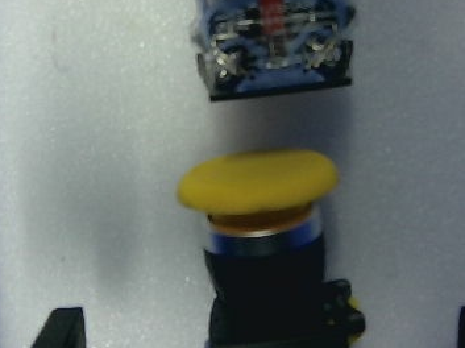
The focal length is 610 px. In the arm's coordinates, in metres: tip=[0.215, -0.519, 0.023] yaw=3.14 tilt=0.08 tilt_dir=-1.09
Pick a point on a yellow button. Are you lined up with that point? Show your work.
Yellow button: pixel (260, 182)
Where the gripper would land: (277, 319)
Error right in the image ≈ -0.004 m
Error up in the image ≈ 0.039 m
Image right, in the arm's axes = (cos(yaw), sin(yaw)) = (cos(3.14), sin(3.14)) = (-1.000, 0.002)
Image up, in the arm's axes = (-sin(yaw), cos(yaw)) = (-0.002, -1.000)
Move = error right * image right + error up * image up = -0.004 * (-1.000, 0.002) + 0.039 * (-0.002, -1.000) = (0.004, -0.039) m
New position = tip + move = (0.215, -0.519) + (0.004, -0.039) = (0.219, -0.558) m
Distance to move = sqrt(0.004^2 + (-0.039)^2) = 0.039 m
Lined up (within 0.02 m)? 0.039 >= 0.02, so no
